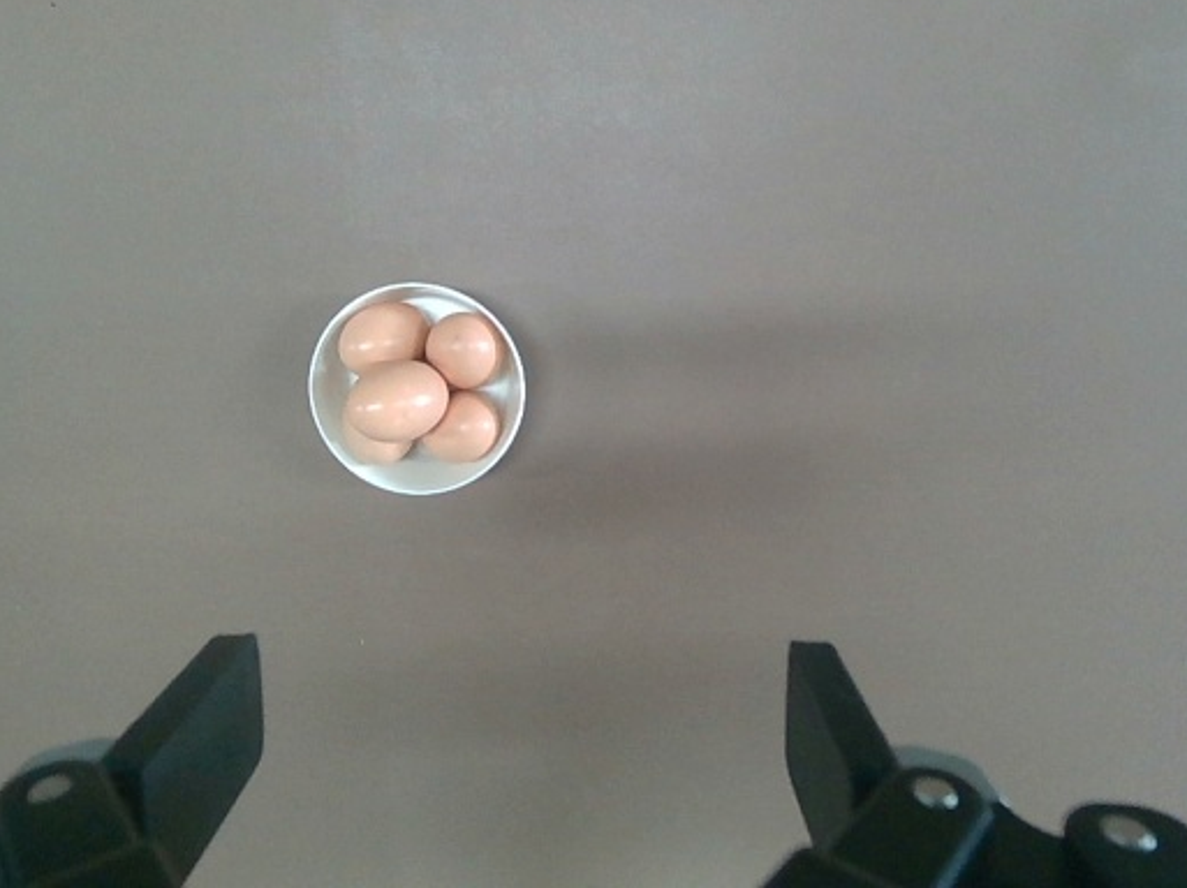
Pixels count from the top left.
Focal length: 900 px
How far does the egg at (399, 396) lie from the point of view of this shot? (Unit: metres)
About 0.470 metres

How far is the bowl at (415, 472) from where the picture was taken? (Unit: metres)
About 0.507 metres

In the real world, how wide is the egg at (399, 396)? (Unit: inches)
About 2.2 inches

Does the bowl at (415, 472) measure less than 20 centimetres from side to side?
Yes

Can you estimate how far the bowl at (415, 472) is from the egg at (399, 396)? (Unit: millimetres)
About 59 millimetres

